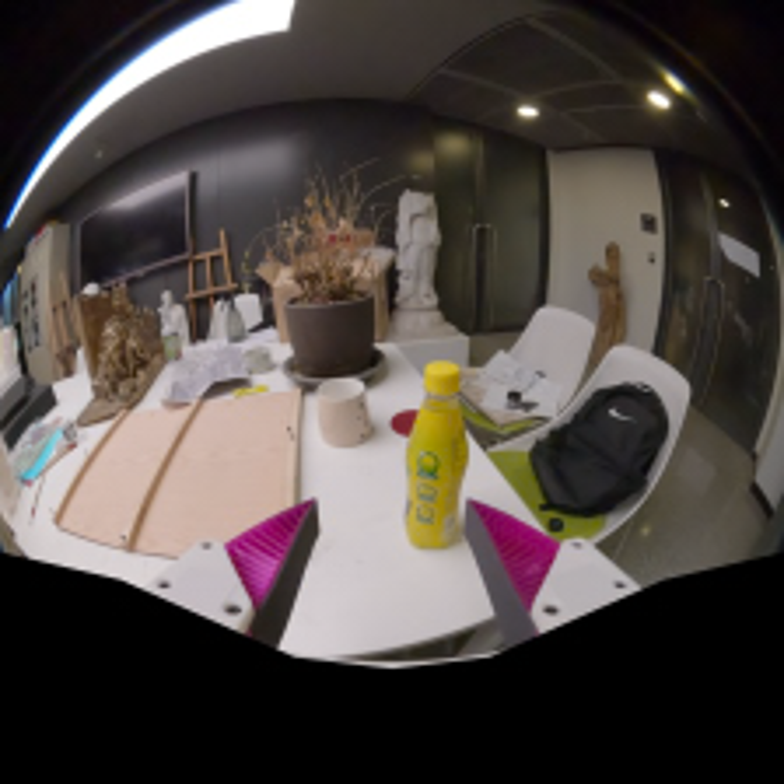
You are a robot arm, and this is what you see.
Question: If the gripper picked up the yellow bottle, would it bring it closer to the camera or farther from the camera to place it at the black bag @ 603,449? Answer in JSON.
Answer: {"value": "farther"}

Question: Is the yellow bottle thinner than 12 centimeters across? Answer in JSON.
Answer: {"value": true}

Question: In the picture, is the yellow bottle further left or further right than the black bag @ 603,449? Answer in JSON.
Answer: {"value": "left"}

Question: With the black bag @ 603,449 as the goal, is the required motion of the small white cup to the left or to the right in the image? Answer in JSON.
Answer: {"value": "right"}

Question: To be at the white statue, must the small white cup go farther from the camera or closer to it? Answer in JSON.
Answer: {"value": "farther"}

Question: Keeping the black bag @ 603,449 where it is, which way must the white statue be moved to reach it, right or left? Answer in JSON.
Answer: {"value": "right"}

Question: The white statue doesn't move. Which direction in the frame, up or down, does the black bag @ 603,449 have to travel to reach it? Answer in JSON.
Answer: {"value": "up"}

